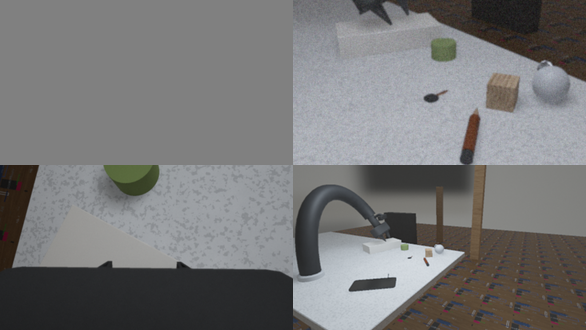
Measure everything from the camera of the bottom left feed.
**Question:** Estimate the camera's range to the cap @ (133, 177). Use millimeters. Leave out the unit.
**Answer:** 172

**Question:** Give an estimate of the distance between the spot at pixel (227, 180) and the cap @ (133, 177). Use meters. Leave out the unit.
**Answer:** 0.091

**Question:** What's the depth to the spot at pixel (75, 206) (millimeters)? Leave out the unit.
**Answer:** 163

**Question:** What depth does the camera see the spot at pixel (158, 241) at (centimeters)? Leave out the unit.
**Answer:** 19.3

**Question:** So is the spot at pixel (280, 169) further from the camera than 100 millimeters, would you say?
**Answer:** yes

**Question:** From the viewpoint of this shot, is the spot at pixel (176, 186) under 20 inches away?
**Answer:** yes

